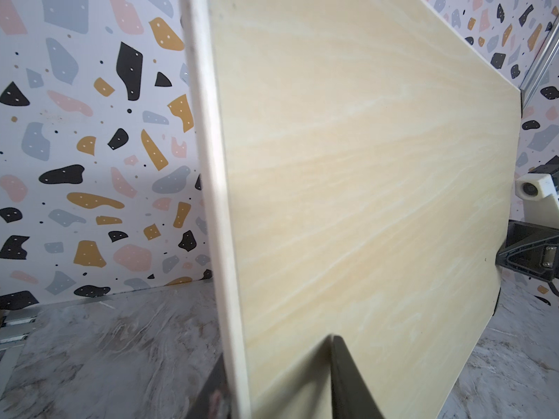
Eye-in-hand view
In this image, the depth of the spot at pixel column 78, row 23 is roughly 27.7 centimeters.
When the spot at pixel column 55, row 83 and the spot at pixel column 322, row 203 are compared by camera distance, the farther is the spot at pixel column 55, row 83.
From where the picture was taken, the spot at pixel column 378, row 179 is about 9.4 centimeters away.
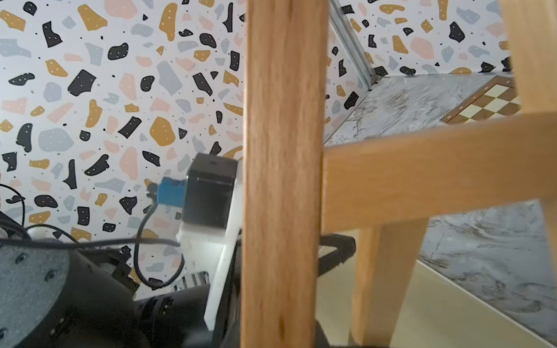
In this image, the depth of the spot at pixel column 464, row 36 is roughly 59.0 centimeters.
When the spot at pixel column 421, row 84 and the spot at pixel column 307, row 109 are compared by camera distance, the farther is the spot at pixel column 421, row 84.
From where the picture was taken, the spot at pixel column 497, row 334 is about 31.9 centimeters away.
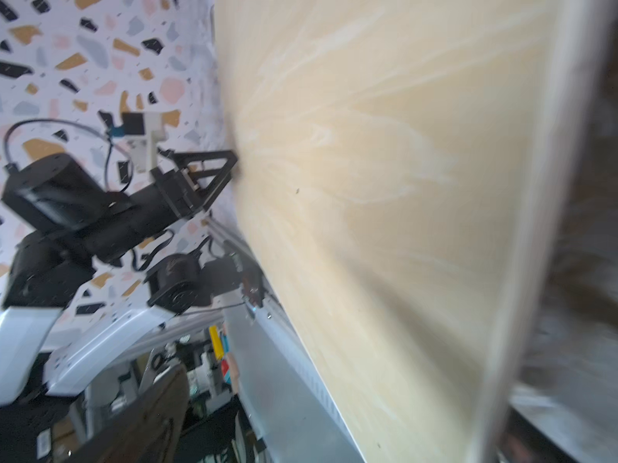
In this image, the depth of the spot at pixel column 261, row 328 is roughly 48.9 centimeters.
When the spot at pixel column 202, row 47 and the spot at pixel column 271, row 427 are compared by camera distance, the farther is the spot at pixel column 271, row 427.
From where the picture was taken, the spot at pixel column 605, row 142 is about 8.7 centimeters away.
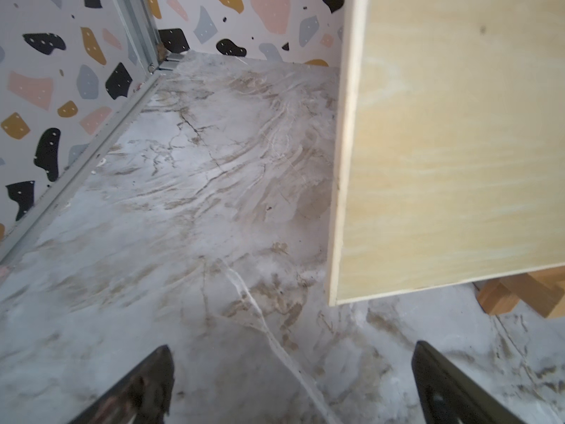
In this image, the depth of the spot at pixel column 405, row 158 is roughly 8.2 centimeters.
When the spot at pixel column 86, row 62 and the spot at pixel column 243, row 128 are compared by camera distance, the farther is the spot at pixel column 86, row 62.
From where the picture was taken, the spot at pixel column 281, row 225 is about 19.9 centimeters away.
